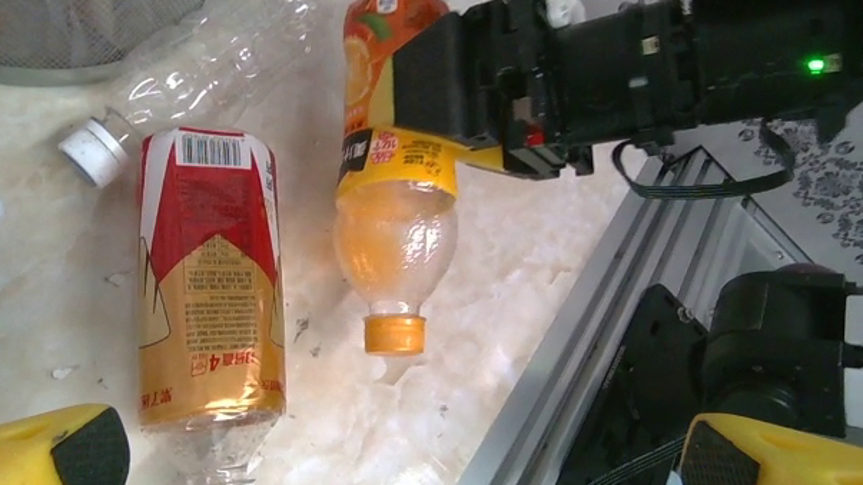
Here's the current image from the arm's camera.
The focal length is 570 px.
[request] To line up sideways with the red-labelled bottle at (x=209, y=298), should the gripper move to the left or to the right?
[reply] left
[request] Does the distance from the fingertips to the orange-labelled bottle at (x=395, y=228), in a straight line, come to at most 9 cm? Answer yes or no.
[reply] no
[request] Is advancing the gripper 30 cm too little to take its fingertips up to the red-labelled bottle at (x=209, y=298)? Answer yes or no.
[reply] no
